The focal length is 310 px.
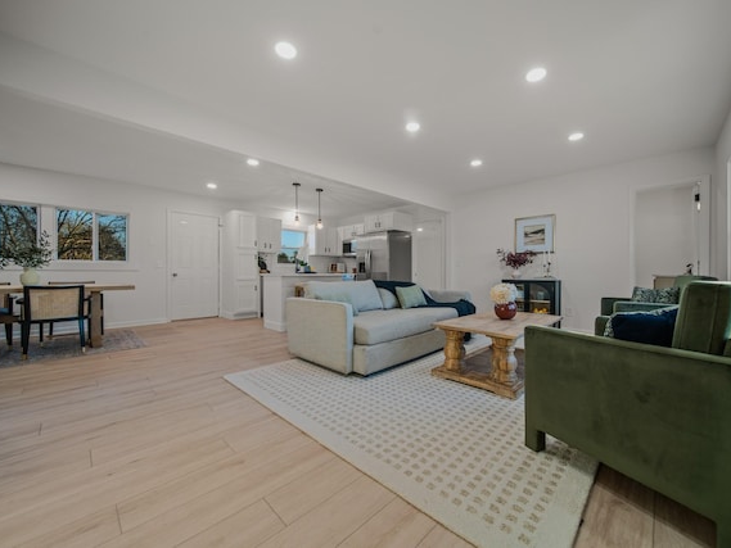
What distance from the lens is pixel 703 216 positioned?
350 cm

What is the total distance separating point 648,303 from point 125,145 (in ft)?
18.4

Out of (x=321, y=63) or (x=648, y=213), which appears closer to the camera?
(x=321, y=63)

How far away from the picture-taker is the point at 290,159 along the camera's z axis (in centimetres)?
364

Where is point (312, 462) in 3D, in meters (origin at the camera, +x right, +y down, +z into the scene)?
(-0.25, 0.93, 1.55)

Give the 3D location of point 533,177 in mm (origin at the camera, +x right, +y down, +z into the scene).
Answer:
(2728, -1552, 4857)

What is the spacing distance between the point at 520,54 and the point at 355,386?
270 centimetres

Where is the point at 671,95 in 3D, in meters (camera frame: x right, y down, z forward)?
(2.63, -1.53, 2.52)

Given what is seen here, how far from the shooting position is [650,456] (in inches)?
43.2

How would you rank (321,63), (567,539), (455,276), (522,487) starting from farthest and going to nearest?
(455,276) > (321,63) > (522,487) > (567,539)

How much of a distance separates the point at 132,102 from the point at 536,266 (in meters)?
5.38

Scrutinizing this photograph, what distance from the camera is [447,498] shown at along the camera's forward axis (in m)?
1.25

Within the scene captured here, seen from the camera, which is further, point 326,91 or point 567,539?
point 326,91

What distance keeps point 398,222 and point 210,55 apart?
4.55 meters

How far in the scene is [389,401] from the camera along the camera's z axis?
2.20m

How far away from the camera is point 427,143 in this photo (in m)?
3.63

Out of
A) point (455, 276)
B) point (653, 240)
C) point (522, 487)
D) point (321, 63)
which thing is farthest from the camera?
point (455, 276)

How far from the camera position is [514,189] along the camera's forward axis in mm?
5195

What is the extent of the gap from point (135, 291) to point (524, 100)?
628 cm

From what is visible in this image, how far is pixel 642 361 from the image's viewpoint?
1.12m

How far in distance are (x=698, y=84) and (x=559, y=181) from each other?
7.75 feet

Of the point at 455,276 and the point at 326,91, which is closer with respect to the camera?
the point at 326,91

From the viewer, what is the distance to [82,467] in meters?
1.58
